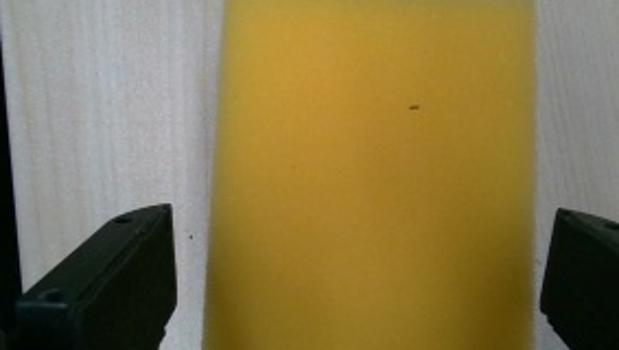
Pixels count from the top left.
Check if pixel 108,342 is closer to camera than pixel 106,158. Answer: Yep.
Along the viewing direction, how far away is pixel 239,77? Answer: 10.4 centimetres.
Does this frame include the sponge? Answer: Yep.
